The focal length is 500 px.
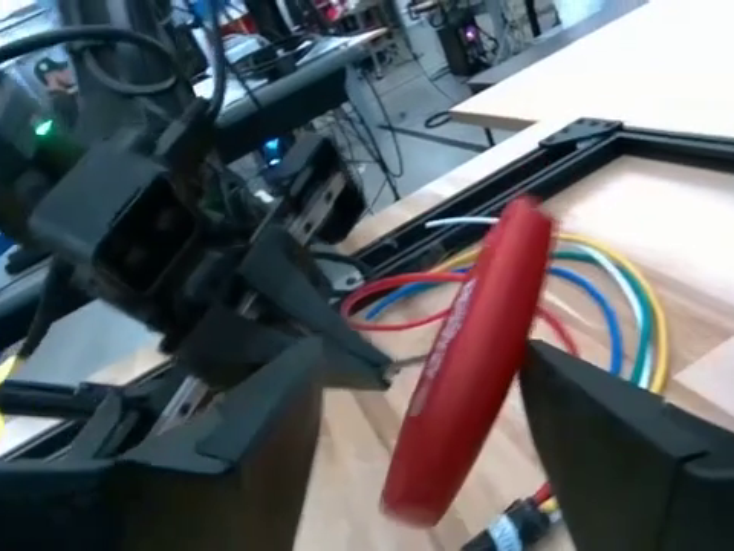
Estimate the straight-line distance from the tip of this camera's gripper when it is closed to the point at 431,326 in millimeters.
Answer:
271

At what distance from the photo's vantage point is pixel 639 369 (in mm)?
261

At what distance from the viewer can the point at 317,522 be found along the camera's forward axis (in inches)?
10.78

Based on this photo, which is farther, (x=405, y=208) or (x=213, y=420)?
(x=405, y=208)

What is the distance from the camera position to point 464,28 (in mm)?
4050

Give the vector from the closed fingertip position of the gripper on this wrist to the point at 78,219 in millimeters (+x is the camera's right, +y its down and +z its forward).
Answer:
(-120, -40, 76)

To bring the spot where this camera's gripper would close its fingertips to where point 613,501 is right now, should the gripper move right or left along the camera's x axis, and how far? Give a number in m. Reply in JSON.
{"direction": "right", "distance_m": 0.023}

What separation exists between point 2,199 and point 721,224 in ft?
1.38

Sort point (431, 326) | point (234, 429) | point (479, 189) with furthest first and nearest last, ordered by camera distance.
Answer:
1. point (479, 189)
2. point (431, 326)
3. point (234, 429)

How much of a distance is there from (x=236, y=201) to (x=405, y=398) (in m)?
0.19

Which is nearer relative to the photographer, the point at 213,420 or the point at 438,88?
the point at 213,420

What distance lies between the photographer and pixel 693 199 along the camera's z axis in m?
0.37

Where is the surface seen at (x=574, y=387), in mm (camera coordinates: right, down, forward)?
(34, 18, 80)

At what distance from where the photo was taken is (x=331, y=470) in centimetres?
30.1

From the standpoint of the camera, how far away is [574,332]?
31.0 cm

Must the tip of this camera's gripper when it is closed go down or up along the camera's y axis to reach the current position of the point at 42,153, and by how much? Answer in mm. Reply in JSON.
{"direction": "up", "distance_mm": 72}

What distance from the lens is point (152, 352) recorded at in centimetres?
53.1

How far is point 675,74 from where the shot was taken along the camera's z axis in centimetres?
60.5

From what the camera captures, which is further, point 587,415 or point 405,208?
point 405,208

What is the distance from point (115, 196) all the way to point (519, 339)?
0.16m

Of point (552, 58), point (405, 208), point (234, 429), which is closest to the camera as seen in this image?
point (234, 429)

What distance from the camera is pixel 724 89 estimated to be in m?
0.51

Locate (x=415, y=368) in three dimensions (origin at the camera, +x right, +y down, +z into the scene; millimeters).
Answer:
(34, 65, 345)

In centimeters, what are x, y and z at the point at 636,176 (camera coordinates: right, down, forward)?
(24.0, -8.8, 43.2)

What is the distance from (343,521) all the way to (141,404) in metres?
0.13

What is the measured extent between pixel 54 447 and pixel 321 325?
38.8 centimetres

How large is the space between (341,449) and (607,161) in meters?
0.37
